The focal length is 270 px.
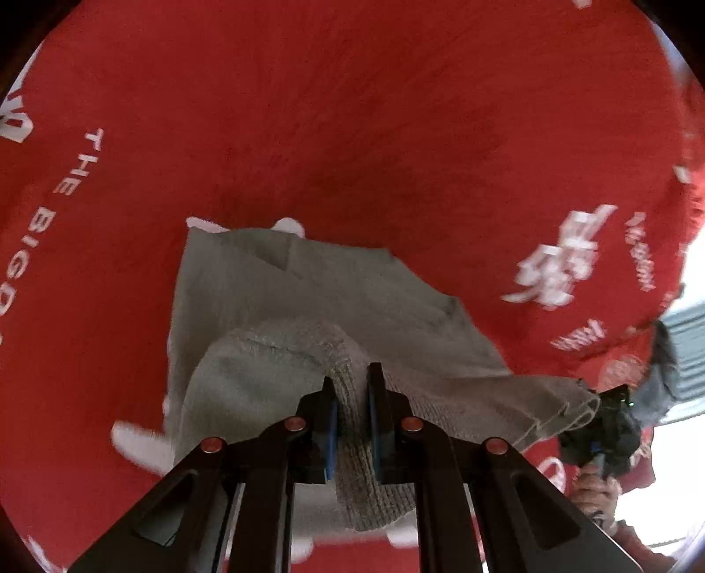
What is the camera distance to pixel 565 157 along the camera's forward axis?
17.2cm

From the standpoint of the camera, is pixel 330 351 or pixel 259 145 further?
pixel 259 145

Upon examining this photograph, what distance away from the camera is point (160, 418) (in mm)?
155

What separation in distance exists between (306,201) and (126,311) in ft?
0.596

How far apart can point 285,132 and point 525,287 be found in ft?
1.061

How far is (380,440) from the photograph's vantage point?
0.074m

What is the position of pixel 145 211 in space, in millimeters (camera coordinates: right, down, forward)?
(-200, -85, 195)

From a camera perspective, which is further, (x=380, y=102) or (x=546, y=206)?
(x=546, y=206)

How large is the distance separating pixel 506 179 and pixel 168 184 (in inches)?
11.65

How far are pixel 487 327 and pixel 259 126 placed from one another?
1.298ft

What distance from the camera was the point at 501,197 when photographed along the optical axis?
0.203m

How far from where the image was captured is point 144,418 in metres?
0.148

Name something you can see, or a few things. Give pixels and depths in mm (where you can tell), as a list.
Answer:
- grey knit garment [308,309]
- red cloth [353,110]: 149 mm

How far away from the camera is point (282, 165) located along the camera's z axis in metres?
0.182

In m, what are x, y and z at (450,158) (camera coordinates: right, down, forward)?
(0.073, -0.107, 0.178)

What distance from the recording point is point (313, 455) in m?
0.070

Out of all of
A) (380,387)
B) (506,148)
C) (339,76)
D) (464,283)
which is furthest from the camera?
(464,283)

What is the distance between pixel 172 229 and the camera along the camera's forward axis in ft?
0.684
